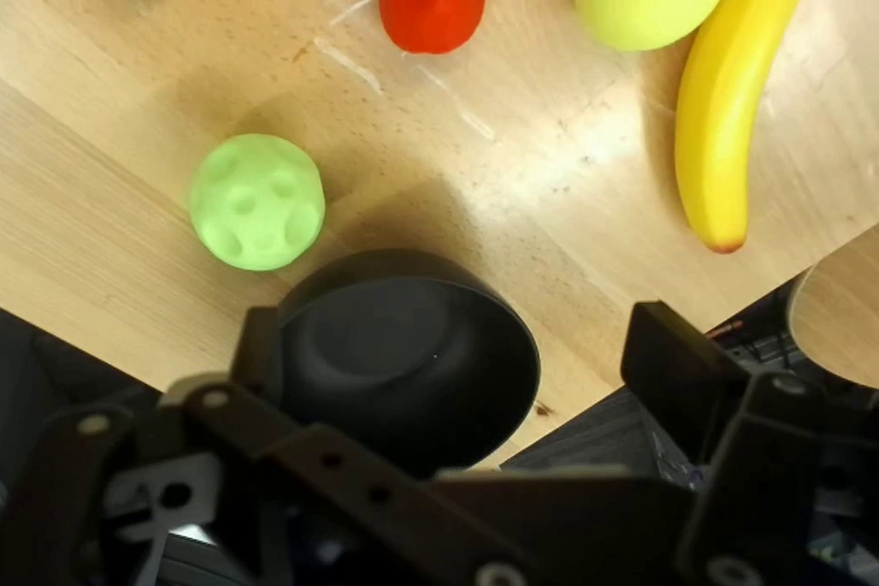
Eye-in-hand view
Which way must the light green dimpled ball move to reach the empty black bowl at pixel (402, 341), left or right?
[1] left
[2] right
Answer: 2
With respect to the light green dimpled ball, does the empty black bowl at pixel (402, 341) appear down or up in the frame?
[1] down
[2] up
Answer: 1
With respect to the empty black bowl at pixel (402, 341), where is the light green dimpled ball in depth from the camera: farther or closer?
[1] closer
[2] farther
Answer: 1
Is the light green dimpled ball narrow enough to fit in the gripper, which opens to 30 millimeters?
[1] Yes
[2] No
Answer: 2
